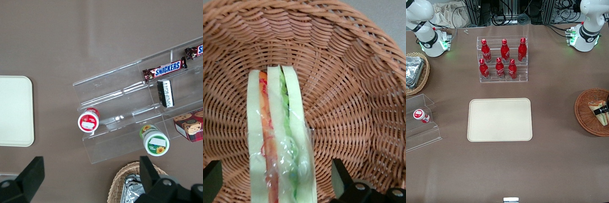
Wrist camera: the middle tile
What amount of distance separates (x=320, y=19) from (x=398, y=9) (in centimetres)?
10.3

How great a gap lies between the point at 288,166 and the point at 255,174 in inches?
0.99

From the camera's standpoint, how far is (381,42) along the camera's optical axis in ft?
0.512

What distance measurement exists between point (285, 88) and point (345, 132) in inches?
3.77

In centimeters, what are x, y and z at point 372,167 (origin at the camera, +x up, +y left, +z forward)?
(-8.0, -8.2, 22.7)

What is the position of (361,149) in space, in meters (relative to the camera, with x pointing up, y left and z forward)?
(-0.059, -0.070, 0.233)

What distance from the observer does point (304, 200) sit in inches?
5.60

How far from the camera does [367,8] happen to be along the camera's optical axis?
0.203m

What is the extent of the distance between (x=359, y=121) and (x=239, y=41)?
16.0 centimetres

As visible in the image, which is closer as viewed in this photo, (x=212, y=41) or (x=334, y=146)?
(x=212, y=41)

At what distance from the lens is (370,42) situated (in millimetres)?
156

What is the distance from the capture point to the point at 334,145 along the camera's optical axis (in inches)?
9.06

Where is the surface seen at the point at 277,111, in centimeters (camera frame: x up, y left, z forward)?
(-0.9, 2.4, 16.3)

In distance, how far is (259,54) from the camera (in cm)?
20.0

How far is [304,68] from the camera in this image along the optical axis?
0.202m

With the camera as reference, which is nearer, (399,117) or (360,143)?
(399,117)

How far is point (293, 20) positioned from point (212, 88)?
118 millimetres

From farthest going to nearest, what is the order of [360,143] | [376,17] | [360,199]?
[360,143] > [376,17] > [360,199]

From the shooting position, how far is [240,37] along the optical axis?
185mm

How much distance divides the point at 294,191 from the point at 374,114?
0.416ft

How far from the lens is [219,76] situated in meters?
0.209

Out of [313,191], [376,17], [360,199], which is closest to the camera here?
[360,199]
